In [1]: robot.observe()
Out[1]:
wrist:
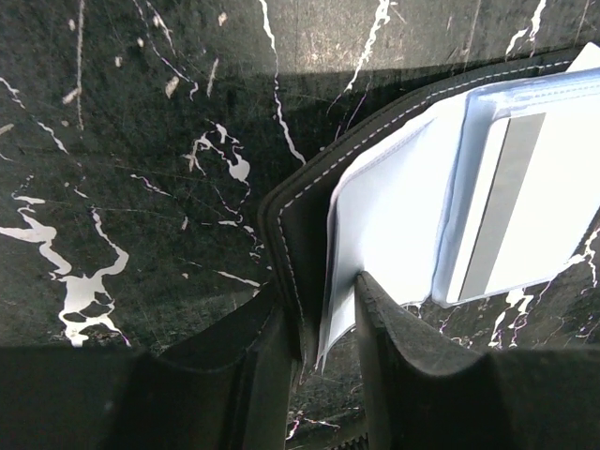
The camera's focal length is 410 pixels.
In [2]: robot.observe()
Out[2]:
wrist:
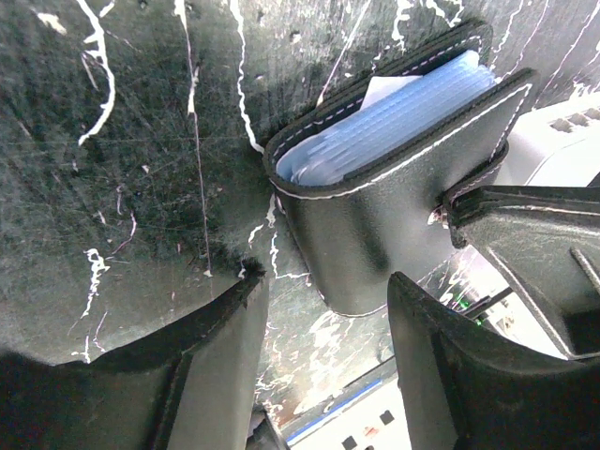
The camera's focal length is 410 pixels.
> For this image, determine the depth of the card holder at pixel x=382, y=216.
I'd say 11.1 cm.
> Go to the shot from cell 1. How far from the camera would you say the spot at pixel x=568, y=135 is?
Around 12.2 cm.
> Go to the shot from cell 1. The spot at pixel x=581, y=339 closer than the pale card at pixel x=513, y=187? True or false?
false
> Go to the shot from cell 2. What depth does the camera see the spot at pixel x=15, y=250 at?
Depth: 8.9 cm.
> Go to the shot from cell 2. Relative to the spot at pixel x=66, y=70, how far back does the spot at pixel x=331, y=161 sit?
Close to 3.4 cm.
